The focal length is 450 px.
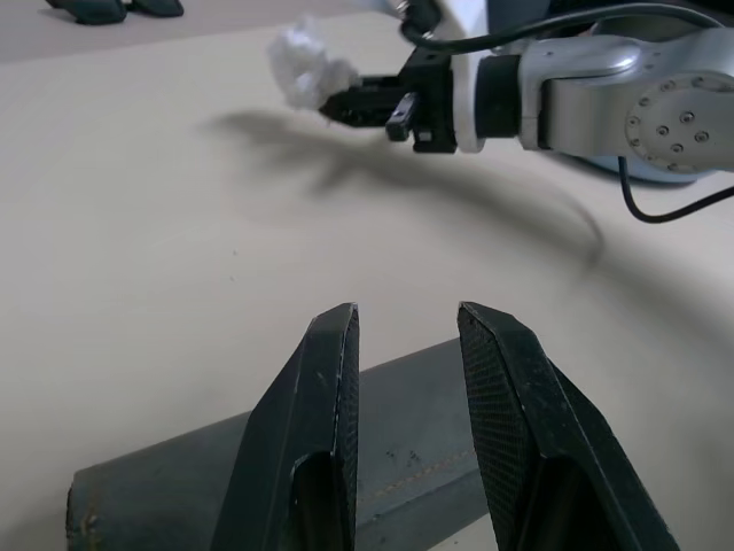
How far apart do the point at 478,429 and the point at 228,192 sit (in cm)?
22.2

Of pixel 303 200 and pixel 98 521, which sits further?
pixel 303 200

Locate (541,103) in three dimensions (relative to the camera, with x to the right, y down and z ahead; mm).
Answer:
(94, -94, 242)

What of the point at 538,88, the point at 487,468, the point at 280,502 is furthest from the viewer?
the point at 538,88

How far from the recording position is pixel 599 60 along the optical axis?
0.222 m

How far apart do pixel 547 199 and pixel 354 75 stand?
15.8 centimetres

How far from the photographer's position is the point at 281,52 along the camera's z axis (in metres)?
0.269

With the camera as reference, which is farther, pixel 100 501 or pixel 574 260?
pixel 574 260

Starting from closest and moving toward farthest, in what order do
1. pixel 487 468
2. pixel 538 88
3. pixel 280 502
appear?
pixel 280 502 → pixel 487 468 → pixel 538 88

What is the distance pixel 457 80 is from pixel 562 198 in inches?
5.16

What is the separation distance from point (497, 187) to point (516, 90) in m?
0.087

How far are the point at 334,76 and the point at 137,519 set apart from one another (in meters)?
0.248

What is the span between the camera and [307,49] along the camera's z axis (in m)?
0.264

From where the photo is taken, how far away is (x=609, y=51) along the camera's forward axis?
0.223 meters

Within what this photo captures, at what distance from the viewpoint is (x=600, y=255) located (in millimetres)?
280

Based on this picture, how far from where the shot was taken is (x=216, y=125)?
1.056ft

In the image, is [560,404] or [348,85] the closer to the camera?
[560,404]

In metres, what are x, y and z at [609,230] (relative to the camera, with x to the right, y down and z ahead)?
(0.163, -0.032, 0.302)

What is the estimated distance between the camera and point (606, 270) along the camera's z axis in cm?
27.0

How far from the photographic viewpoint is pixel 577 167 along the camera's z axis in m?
0.364

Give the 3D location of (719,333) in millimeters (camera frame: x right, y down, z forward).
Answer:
(195, 31, 247)

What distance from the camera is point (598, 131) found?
0.233 meters

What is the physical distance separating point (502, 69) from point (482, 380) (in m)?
0.213
